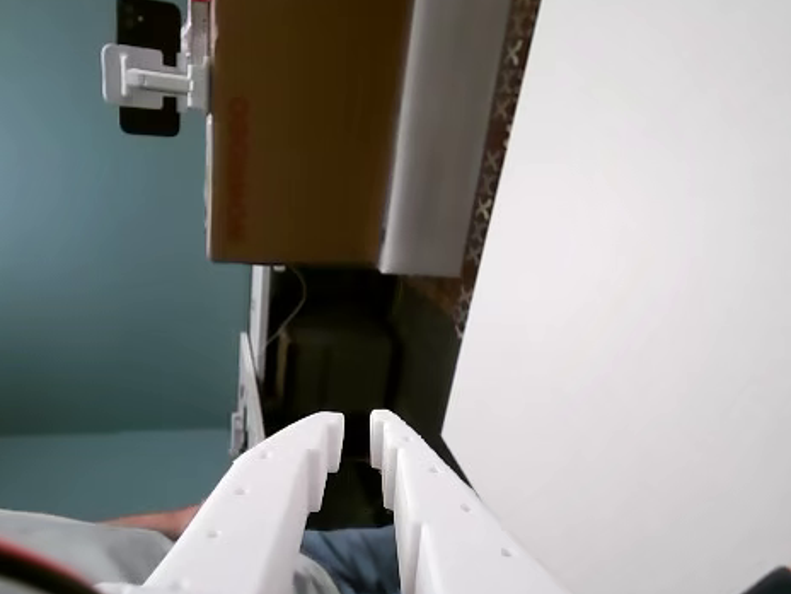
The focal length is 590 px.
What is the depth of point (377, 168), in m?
0.865
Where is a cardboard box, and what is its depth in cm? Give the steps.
Pixel: (306, 93)
Edges: (211, 93), (400, 98)
Span in pixels = √((400 − 211)² + (98 − 93)²) = 189 px
Actual span ≈ 25.7 cm
Depth = focal length × actual span / span in pixels = 590 × 25.7 / 189 = 80.2 cm
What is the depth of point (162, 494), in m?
3.339
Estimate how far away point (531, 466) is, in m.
0.425
